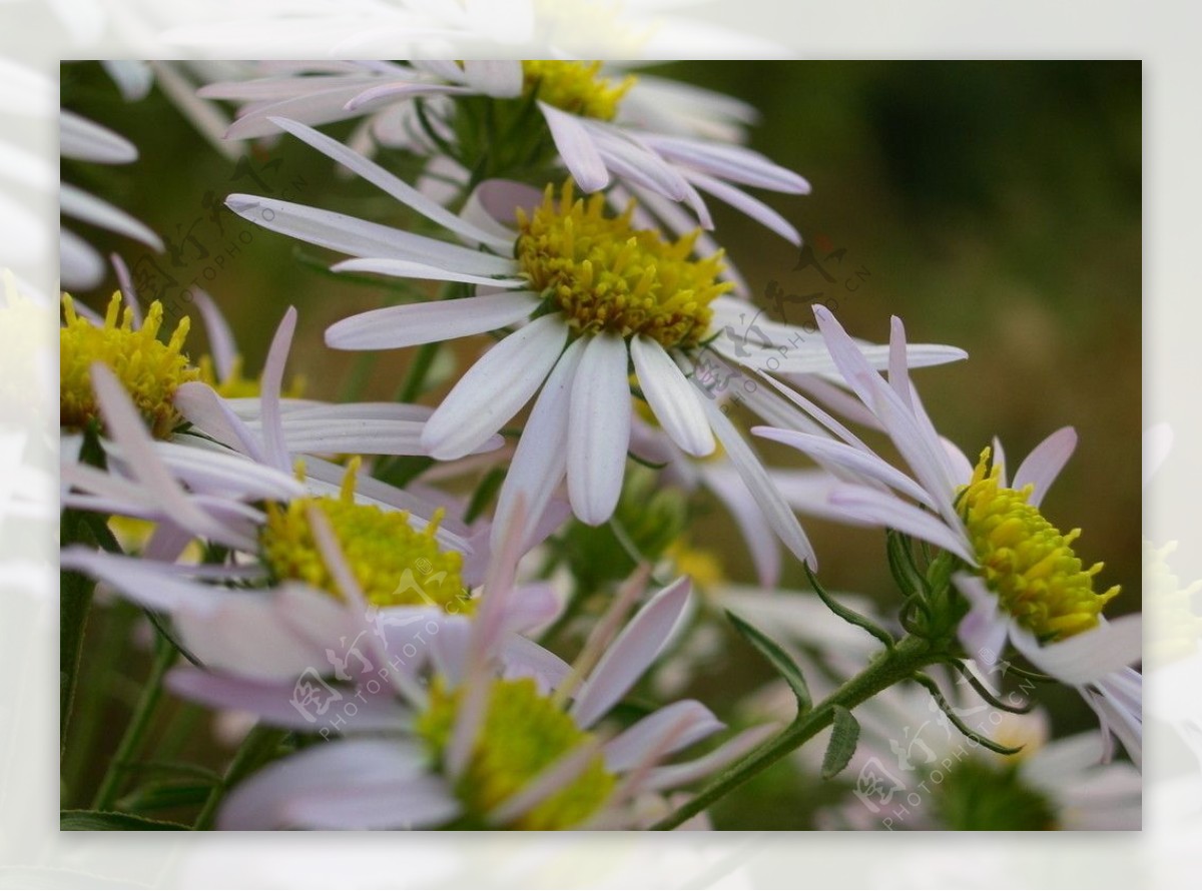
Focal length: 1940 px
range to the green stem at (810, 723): 4 inches
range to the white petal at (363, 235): 4 inches
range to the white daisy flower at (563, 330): 4 inches
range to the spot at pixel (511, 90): 4 inches
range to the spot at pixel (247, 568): 4 inches
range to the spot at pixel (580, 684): 4 inches
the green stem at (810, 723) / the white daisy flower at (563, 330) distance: 1 inch
